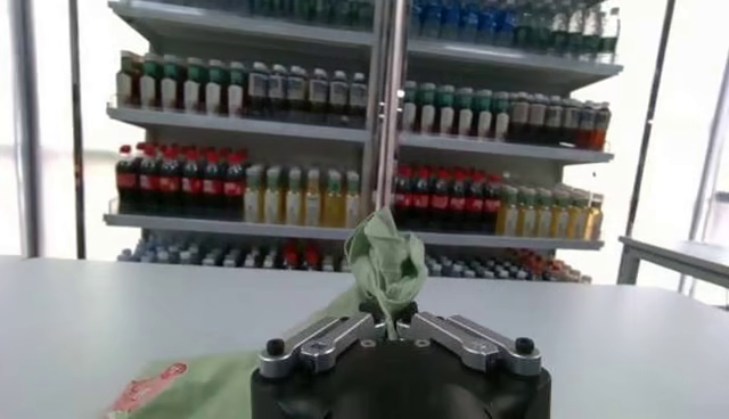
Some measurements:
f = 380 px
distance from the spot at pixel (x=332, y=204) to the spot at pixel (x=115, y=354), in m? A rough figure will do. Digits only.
1.0
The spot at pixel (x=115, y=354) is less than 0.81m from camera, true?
yes
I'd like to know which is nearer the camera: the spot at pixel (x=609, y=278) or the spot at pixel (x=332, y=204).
spot at pixel (x=332, y=204)
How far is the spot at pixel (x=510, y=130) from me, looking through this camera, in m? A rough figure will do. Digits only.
1.4
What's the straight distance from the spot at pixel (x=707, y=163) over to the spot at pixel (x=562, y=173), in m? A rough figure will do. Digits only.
1.0
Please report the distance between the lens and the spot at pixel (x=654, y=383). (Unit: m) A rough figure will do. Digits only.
0.4
